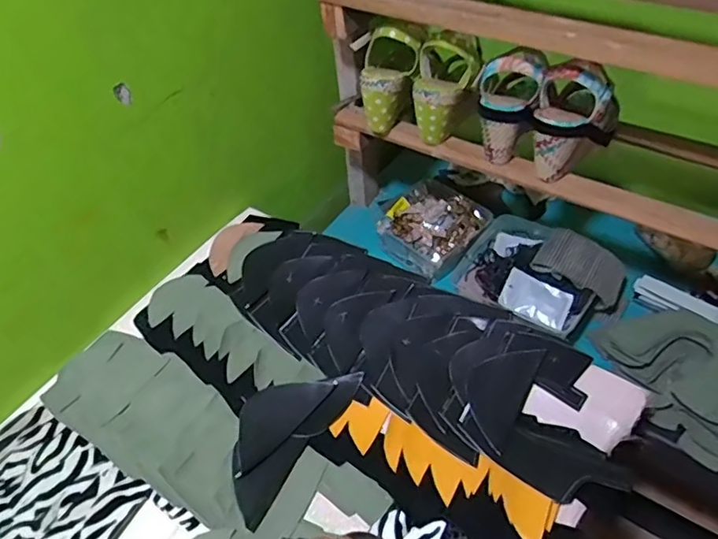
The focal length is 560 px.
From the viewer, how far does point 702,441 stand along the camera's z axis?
73.5cm

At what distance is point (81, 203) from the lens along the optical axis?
0.655 m

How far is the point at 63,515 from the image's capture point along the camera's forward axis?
0.593 m

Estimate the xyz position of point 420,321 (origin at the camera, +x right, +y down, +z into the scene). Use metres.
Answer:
(0.077, 0.066, 0.711)

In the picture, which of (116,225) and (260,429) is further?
(116,225)

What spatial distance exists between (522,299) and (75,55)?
2.140 ft

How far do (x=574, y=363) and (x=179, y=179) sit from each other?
22.58 inches

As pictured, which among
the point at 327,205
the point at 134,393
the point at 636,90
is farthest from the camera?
the point at 327,205

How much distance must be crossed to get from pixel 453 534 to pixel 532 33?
0.545m

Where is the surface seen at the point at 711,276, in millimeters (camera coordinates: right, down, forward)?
(577, 11, 925)

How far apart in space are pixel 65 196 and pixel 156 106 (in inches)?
6.24

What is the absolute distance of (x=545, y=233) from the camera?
937 mm

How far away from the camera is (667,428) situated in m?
0.748

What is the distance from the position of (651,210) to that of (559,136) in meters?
0.143

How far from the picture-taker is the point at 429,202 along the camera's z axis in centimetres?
99.1

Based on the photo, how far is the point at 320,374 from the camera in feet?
2.258

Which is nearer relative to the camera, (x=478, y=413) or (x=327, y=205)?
(x=478, y=413)

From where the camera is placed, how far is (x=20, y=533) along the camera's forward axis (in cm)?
58.4

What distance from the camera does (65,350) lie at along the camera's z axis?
2.371 feet

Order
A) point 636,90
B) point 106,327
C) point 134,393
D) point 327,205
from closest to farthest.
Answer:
point 134,393
point 106,327
point 636,90
point 327,205

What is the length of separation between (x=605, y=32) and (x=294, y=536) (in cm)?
61.5

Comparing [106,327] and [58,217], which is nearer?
[58,217]

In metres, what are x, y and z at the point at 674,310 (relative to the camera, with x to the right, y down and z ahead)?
(0.478, 0.063, 0.855)
